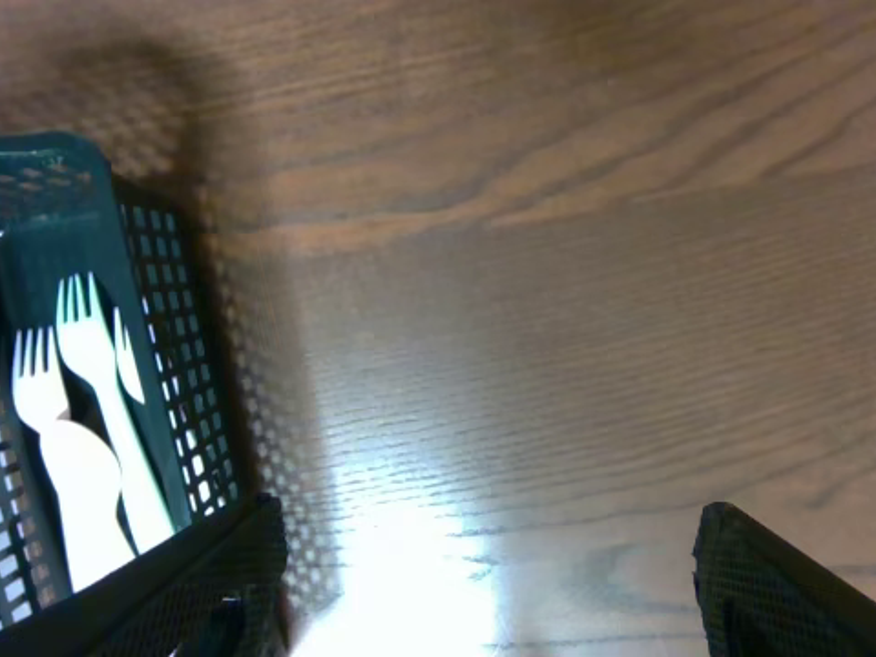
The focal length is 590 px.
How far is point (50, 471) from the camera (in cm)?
29.9
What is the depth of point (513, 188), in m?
0.301
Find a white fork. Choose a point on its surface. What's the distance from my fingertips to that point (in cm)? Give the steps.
Where the fingertips would meet: at (484, 543), depth: about 9.5 cm
White fork: at (75, 453), depth: about 29.7 cm
Ahead = object depth - fingertip depth = 29.7 - 9.5 = 20.2 cm
Right of the fingertips: about -20.7 cm
Down from the fingertips: about 3.0 cm
Total distance = sqrt(ahead^2 + right^2 + down^2) = sqrt(20.2^2 + (-20.7)^2 + 3.0^2) = 29.1 cm
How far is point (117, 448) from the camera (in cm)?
30.2
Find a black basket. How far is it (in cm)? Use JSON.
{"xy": [22, 216], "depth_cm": 28.7}
